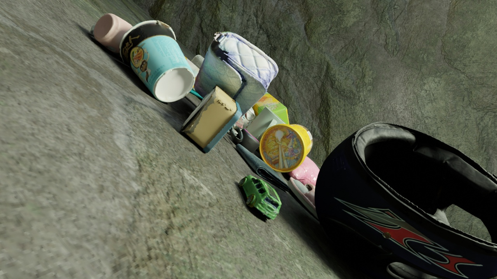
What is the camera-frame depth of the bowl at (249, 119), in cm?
111.4
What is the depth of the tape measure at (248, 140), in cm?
82.3
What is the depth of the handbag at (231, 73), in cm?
70.9
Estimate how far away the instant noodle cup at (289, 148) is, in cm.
90.4
